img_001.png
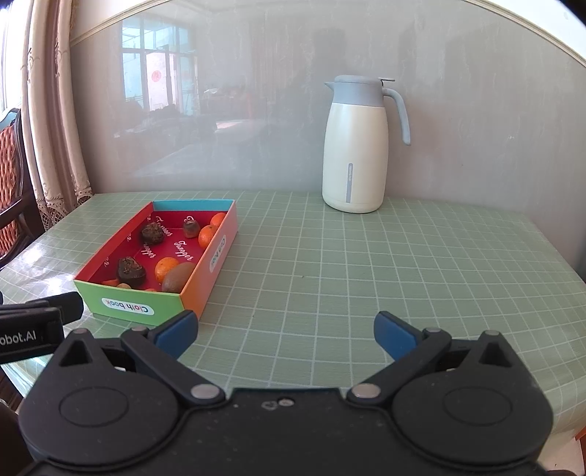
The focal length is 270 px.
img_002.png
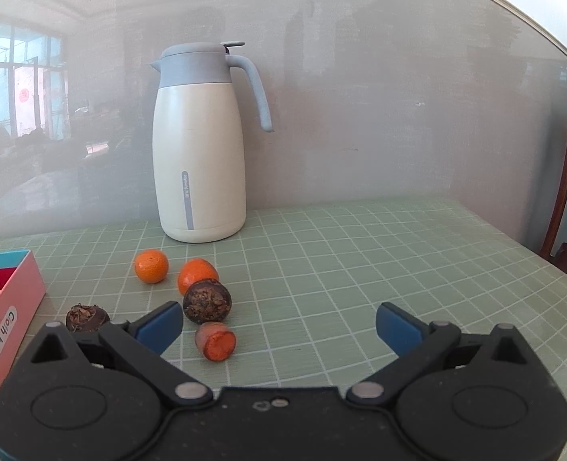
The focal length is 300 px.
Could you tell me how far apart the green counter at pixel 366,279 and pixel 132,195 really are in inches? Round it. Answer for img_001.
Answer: 25
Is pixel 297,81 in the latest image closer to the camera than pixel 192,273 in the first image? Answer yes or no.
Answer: No
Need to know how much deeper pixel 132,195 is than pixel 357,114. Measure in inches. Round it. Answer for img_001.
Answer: 9
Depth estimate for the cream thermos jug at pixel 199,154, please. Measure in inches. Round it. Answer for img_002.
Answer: 14
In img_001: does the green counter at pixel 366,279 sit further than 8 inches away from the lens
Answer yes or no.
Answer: Yes
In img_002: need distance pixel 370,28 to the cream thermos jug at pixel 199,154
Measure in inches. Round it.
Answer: 16
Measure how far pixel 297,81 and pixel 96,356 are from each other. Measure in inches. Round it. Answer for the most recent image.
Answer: 19
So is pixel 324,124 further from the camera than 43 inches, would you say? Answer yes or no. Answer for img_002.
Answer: No
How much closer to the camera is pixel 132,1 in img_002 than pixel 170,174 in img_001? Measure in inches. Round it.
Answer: 13
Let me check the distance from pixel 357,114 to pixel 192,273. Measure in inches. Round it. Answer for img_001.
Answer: 15
